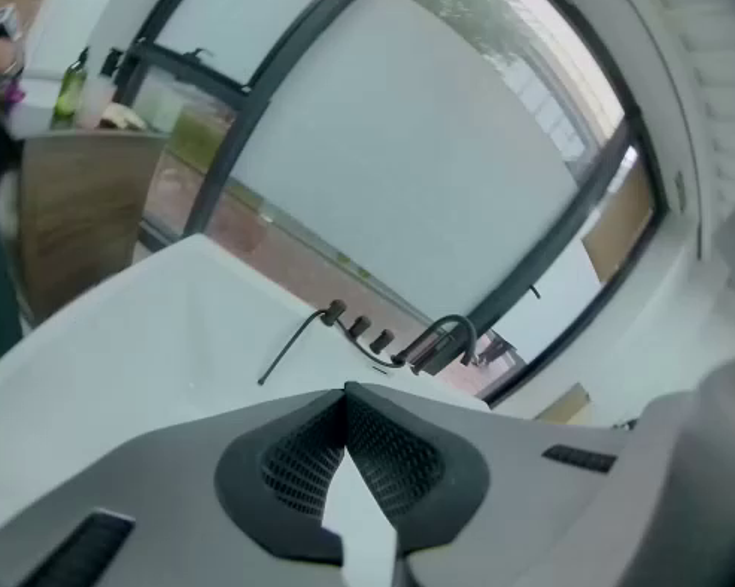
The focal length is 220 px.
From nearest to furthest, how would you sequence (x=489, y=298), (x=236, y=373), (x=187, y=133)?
(x=236, y=373) < (x=187, y=133) < (x=489, y=298)

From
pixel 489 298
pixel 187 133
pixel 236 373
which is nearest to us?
pixel 236 373

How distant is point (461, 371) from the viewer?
1.57m

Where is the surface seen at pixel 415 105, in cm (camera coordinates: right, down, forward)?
(23.2, -81.8, 80.1)

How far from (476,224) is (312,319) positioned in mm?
942

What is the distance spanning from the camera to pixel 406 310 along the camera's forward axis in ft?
4.24

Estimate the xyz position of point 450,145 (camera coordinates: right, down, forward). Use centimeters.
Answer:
(39.8, -66.8, 89.3)

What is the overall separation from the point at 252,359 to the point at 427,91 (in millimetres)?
1276

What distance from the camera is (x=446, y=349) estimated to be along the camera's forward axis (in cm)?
138.5

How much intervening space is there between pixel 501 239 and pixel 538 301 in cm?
55.0

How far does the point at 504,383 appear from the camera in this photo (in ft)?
5.59

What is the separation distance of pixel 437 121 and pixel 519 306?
1.15 metres

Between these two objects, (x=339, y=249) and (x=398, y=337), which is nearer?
(x=339, y=249)

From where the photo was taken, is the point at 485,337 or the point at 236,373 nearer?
the point at 236,373

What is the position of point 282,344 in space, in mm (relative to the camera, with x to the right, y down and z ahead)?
(-254, 159, 644)

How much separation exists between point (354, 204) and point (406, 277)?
18.29 inches

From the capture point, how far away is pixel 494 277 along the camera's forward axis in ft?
4.04

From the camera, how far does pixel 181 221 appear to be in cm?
98.3

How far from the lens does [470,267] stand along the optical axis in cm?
118.8

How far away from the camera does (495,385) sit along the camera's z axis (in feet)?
5.55

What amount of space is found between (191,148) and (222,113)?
251 mm

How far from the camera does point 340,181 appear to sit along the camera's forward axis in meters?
0.94
